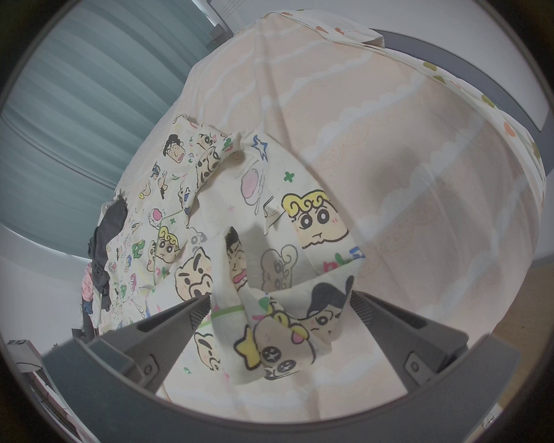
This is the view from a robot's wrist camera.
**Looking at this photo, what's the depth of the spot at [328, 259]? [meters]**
Close to 0.08m.

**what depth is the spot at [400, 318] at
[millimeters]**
About 46mm from the camera.

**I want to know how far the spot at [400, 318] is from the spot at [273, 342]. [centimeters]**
Around 6cm.

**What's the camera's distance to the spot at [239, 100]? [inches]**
Maybe 6in.

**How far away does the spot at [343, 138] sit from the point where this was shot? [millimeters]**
It's roughly 106mm from the lens.

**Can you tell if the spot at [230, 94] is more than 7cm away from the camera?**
Yes.

